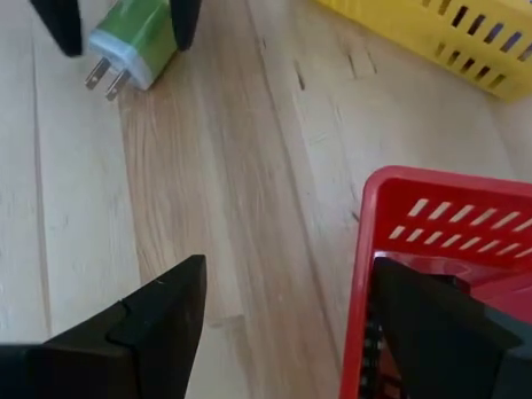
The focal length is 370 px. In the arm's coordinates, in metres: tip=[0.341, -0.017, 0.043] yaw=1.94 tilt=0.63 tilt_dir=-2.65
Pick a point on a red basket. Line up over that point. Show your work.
Red basket: pixel (483, 275)
Going straight down, the gripper lands at: (291, 286)
Error right in the image: about 0.080 m
Error up in the image: about 0.003 m
Image right, in the arm's axes = (cos(yaw), sin(yaw)) = (cos(1.94), sin(1.94)) = (-0.361, 0.933)
Image up, in the arm's axes = (-sin(yaw), cos(yaw)) = (-0.933, -0.361)
Move = error right * image right + error up * image up = 0.080 * (-0.361, 0.933) + 0.003 * (-0.933, -0.361) = (-0.032, 0.074) m
Goal = tip + move = (0.341, -0.017) + (-0.032, 0.074) = (0.309, 0.057) m
Length of the move = sqrt((-0.032)^2 + 0.074^2) = 0.081 m
Lined up before the move (within 0.02 m)? 0.081 >= 0.02, so no
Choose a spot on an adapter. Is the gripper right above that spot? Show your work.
Adapter: pixel (132, 52)
Going straight down, the gripper lands at: (291, 286)
Error right in the image: about -0.069 m
Error up in the image: about 0.102 m
Image right, in the arm's axes = (cos(yaw), sin(yaw)) = (cos(1.94), sin(1.94)) = (-0.361, 0.933)
Image up, in the arm's axes = (-sin(yaw), cos(yaw)) = (-0.933, -0.361)
Move = error right * image right + error up * image up = -0.069 * (-0.361, 0.933) + 0.102 * (-0.933, -0.361) = (-0.070, -0.101) m
Goal = tip + move = (0.341, -0.017) + (-0.070, -0.101) = (0.271, -0.118) m
Length of the move = sqrt((-0.070)^2 + (-0.101)^2) = 0.123 m
Lined up (within 0.02 m)? 0.123 >= 0.02, so no
